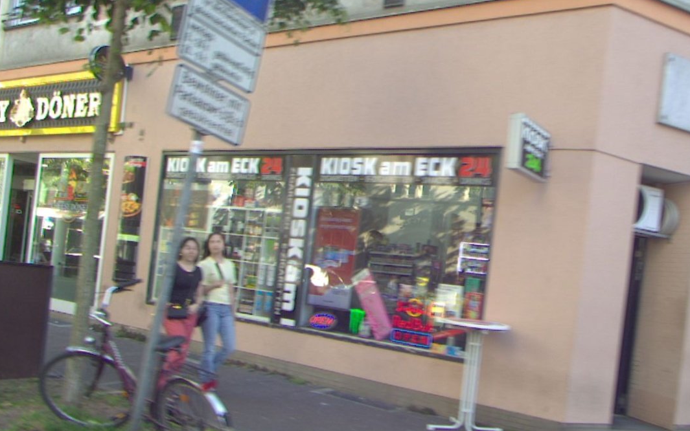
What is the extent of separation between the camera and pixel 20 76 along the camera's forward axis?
13.5 meters

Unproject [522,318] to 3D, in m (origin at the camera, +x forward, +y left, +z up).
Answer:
(6.44, -1.85, -1.02)

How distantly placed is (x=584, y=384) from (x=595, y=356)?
0.31m

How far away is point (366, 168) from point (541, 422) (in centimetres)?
362

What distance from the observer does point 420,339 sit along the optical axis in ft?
23.6

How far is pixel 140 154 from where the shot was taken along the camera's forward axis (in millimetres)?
10897

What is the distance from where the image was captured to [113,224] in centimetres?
1114

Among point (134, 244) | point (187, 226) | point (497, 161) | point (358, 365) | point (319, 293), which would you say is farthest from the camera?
point (134, 244)

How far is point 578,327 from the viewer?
20.0 feet

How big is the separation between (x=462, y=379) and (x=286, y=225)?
10.5ft

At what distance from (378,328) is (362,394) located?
796mm

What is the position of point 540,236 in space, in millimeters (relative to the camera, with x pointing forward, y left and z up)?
(6451, -2024, -197)

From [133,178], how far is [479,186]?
6.06 m

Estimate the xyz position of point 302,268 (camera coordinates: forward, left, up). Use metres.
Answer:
(8.50, 0.54, -0.67)

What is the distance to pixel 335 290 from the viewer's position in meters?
8.15

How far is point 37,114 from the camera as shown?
1276 centimetres

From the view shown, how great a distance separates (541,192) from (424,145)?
1588 mm

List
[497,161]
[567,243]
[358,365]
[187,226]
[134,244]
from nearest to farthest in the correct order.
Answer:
[567,243] < [497,161] < [358,365] < [187,226] < [134,244]

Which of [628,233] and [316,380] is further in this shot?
[316,380]

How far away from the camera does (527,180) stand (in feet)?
21.8

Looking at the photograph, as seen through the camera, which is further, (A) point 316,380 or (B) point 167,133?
(B) point 167,133

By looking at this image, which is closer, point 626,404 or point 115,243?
point 626,404

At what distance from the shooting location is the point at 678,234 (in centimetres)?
689
